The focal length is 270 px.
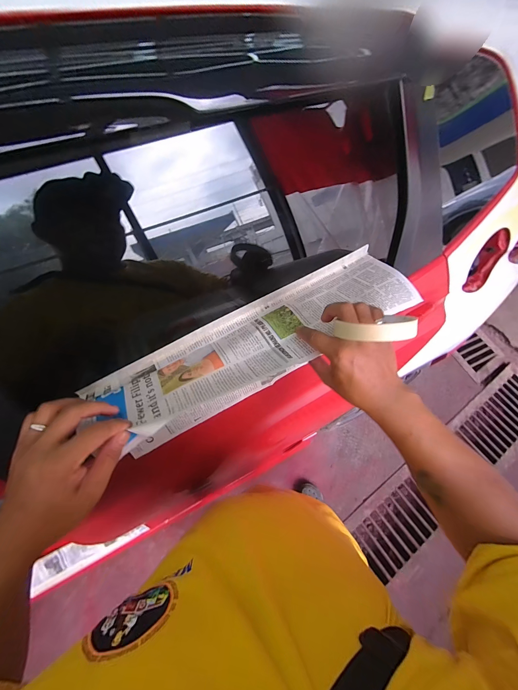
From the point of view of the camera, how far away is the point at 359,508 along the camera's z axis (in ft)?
4.158

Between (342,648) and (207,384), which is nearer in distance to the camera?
(342,648)

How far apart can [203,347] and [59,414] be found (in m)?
0.191

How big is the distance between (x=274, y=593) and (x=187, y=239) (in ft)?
4.928

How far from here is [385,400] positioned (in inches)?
12.74

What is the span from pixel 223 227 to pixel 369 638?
1698mm

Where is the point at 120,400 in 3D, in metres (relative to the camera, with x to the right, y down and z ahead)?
(-0.186, 0.075, 0.356)

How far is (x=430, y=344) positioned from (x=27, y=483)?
1257 mm

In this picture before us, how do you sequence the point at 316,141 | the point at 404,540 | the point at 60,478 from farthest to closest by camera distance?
the point at 316,141, the point at 404,540, the point at 60,478

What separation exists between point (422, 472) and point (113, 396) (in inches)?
16.16

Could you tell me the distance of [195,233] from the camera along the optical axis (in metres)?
1.455

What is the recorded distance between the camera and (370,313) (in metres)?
0.337

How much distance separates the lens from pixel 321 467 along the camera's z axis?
1.339 m

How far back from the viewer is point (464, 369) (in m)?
1.607

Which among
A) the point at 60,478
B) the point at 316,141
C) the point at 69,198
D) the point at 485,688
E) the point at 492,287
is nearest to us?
the point at 485,688

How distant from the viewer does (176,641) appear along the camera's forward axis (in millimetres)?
199

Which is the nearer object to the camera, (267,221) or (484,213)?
(484,213)

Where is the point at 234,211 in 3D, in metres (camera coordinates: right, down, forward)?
(-0.147, -0.814, 1.617)

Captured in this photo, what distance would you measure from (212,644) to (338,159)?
2447 mm

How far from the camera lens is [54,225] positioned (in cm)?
56.1

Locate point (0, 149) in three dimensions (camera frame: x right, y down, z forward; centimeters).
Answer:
(-20.8, -15.8, 21.4)

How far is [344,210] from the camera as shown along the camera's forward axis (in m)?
1.728

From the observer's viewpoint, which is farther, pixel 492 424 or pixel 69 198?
pixel 492 424
